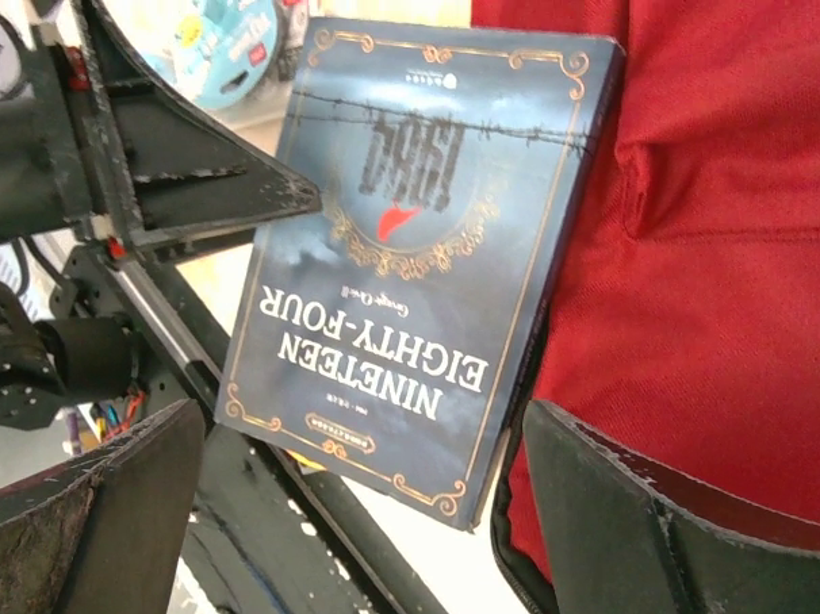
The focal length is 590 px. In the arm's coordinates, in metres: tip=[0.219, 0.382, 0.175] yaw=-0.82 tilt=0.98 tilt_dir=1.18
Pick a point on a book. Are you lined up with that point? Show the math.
Book: pixel (414, 257)
Going straight down, the gripper lands at: (506, 376)
Gap right in the image ≈ -0.041 m
Gap up in the image ≈ 0.051 m
Image right, in the arm's axes = (cos(yaw), sin(yaw)) = (cos(-0.82), sin(-0.82)) = (0.682, -0.731)
Image up, in the arm's axes = (-sin(yaw), cos(yaw)) = (0.731, 0.682)
Move = gap right * image right + gap up * image up = -0.041 * (0.682, -0.731) + 0.051 * (0.731, 0.682) = (0.009, 0.065) m
New position = tip + move = (0.219, 0.382) + (0.009, 0.065) = (0.228, 0.447) m
Distance to move = sqrt(0.009^2 + 0.065^2) = 0.066 m
Lined up (within 0.02 m)? 0.066 >= 0.02, so no
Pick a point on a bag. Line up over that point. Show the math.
Bag: pixel (780, 271)
Going straight down, the gripper lands at: (506, 376)
Gap right in the image ≈ 0.096 m
Gap up in the image ≈ 0.041 m
Image right, in the arm's axes = (cos(yaw), sin(yaw)) = (cos(-0.82), sin(-0.82)) = (0.682, -0.731)
Image up, in the arm's axes = (-sin(yaw), cos(yaw)) = (0.731, 0.682)
Move = gap right * image right + gap up * image up = 0.096 * (0.682, -0.731) + 0.041 * (0.731, 0.682) = (0.095, -0.042) m
New position = tip + move = (0.219, 0.382) + (0.095, -0.042) = (0.314, 0.340) m
Distance to move = sqrt(0.095^2 + (-0.042)^2) = 0.104 m
Already lined up (within 0.02 m)? 0.104 >= 0.02, so no
